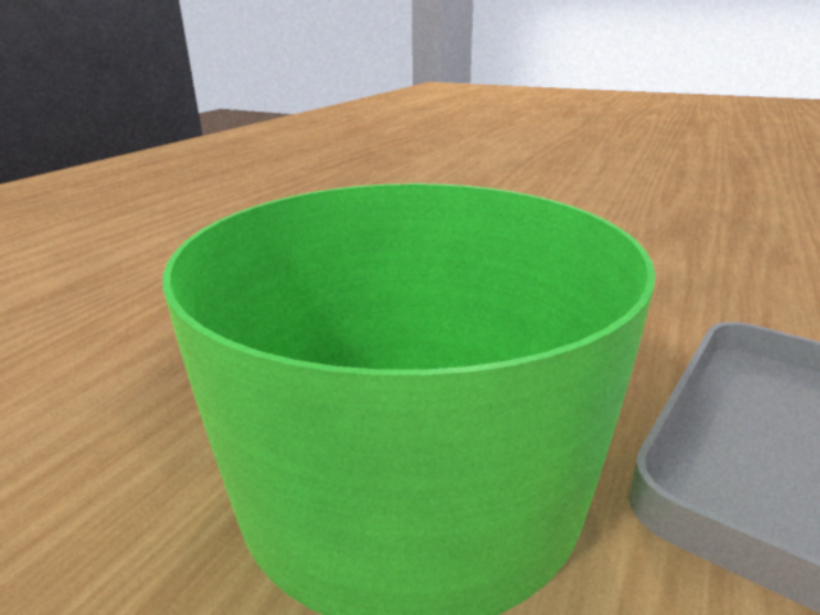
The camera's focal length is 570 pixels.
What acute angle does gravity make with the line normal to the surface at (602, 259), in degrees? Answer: 88 deg
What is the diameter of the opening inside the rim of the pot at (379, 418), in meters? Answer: 0.148 metres
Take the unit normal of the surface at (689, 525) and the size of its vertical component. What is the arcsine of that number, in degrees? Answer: 0 deg
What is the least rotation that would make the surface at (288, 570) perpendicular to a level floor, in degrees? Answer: 5 deg
